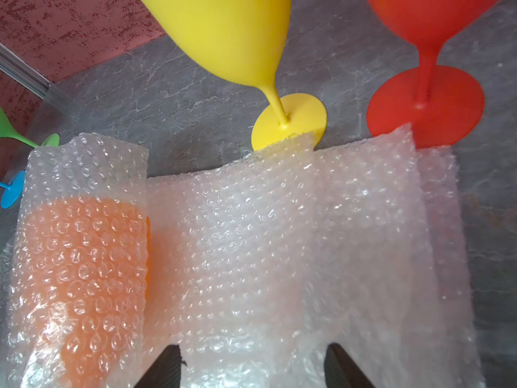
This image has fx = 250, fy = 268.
Question: Looking at the image, how far left or right of the fingertips is the bubble sheet located at (231, 216) in m?
Answer: Something like 0.015 m to the left.

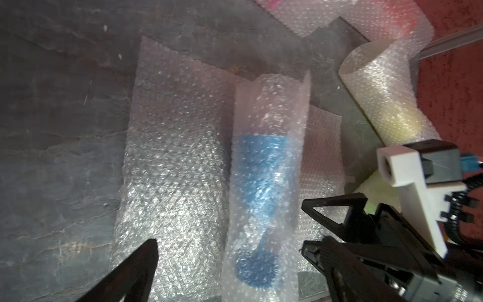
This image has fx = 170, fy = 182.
Question: Looking at the image, how far left or right of the fingertips is the bubble wrap located at (302, 15) in m?
Answer: Something like 0.100 m to the right.

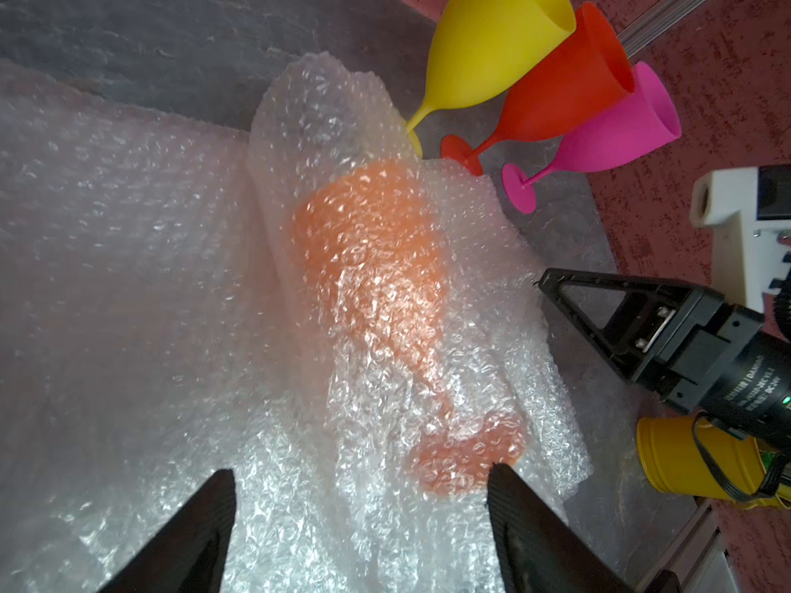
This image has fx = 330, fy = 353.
Question: Looking at the image, how far left or right of the fingertips is the bubble wrap located at (120, 365) in m?
Answer: Something like 0.114 m to the left.

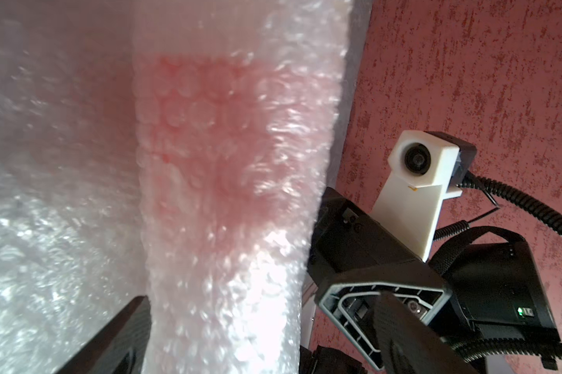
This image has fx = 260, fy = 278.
Question: Looking at the image, how far left or right of the fingertips is the bubble wrap located at (18, 253) in m?
Answer: Something like 0.107 m to the left.

